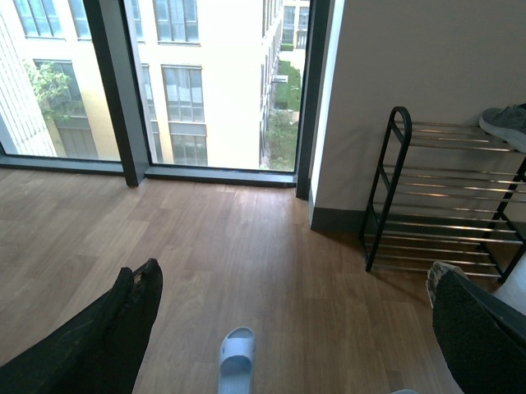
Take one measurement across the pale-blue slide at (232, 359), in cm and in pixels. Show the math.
True size ~ 7.5 cm
Edge pixels: (218, 359), (253, 361)
Size in the image = sqrt((253 - 218)**2 + (361 - 359)**2) = 35 px
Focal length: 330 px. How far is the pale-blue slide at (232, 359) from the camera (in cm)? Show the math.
Depth = focal length * true size / size in the image = 330 * 7.5 / 35 = 70.7 cm
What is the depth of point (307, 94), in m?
1.21
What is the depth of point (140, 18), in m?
1.33
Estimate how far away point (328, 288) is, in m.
0.98
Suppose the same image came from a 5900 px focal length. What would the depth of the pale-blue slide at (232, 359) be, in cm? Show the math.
Depth = focal length * true size / size in the image = 5900 * 7.5 / 35 = 1264.3 cm
